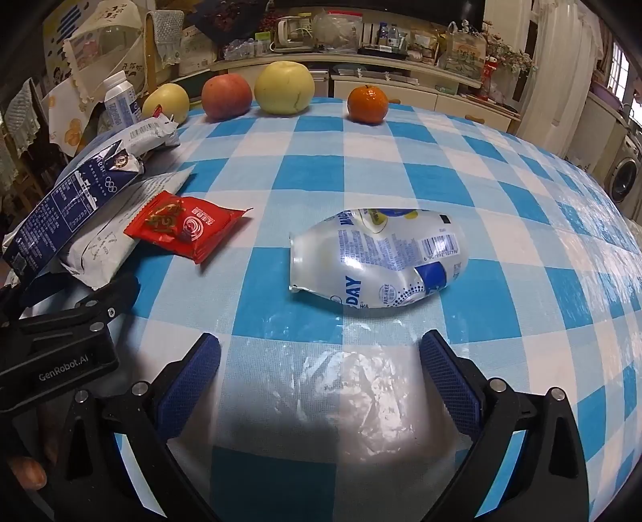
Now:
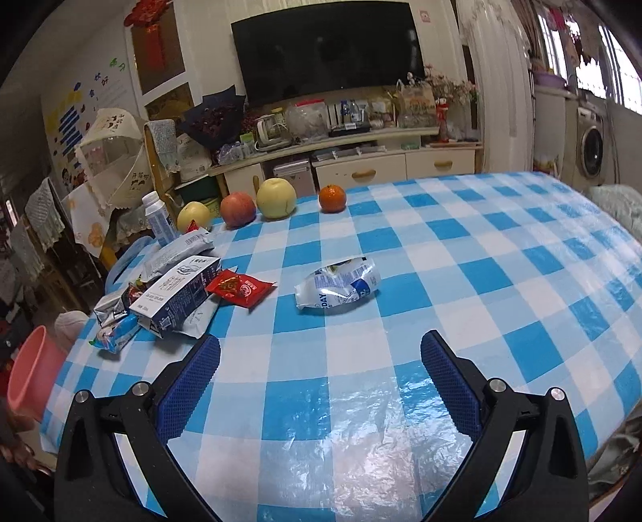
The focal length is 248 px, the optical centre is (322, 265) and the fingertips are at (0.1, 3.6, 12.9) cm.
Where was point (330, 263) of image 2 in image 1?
[367, 203]
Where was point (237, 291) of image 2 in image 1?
[178, 231]
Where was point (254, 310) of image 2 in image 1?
[209, 269]
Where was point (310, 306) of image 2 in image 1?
[319, 294]
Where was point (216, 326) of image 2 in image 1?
[138, 295]
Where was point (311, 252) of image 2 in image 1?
[327, 173]
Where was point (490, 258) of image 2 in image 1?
[574, 271]
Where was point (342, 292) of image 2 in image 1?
[396, 282]
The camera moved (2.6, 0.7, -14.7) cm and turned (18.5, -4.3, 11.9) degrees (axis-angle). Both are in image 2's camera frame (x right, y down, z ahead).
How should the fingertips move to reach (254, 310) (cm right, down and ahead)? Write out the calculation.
Match in image 1: (209, 269)
Lens distortion: small
Without the rotation = (209, 269) rotated by (-18.5, 4.3, -11.9) degrees = (235, 374)
Parallax in y = 374 − 310 = 64 px
Pixels from centre = 374 − 265 = 109 px
Depth = (focal length × move down − pixels from centre × move ahead) / parallax = (248 × 0.7 − 109 × (-14.7)) / 64 = (173.6 − (-1602.3)) / 64 = 1775.9 / 64 = 27.7 cm
Right of the camera ≈ -8.0 cm
Down from the camera ≈ 5.3 cm
Offset = (right, down, depth) − fingertips = (-8.0, 5.3, 27.7) − (0.1, 3.6, 12.9) = (-8.1, 1.7, 14.8) cm
Would the fingertips close on that exact spot? no
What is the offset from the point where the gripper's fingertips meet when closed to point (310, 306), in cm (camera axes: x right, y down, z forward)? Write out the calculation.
Match in image 1: (319, 294)
Lens distortion: small
Without the rotation = (319, 294) rotated by (-18.5, 4.3, -11.9) degrees = (354, 379)
Parallax in y = 379 − 306 = 73 px
Pixels from centre = 379 − 265 = 114 px
Depth = (focal length × move down − pixels from centre × move ahead) / parallax = (248 × 0.7 − 114 × (-14.7)) / 73 = (173.6 − (-1675.8)) / 73 = 1849.4 / 73 = 25.3 cm
Right of the camera = (x − centre x) × depth / focal length = (310 − 322) × 25.3 / 248 = -1.2 cm
Down from the camera = (y − centre y) × depth / focal length = (306 − 265) × 25.3 / 248 = 4.2 cm
Offset = (right, down, depth) − fingertips = (-1.2, 4.2, 25.3) − (0.1, 3.6, 12.9) = (-1.3, 0.6, 12.4) cm
Would the fingertips close on that exact spot? no
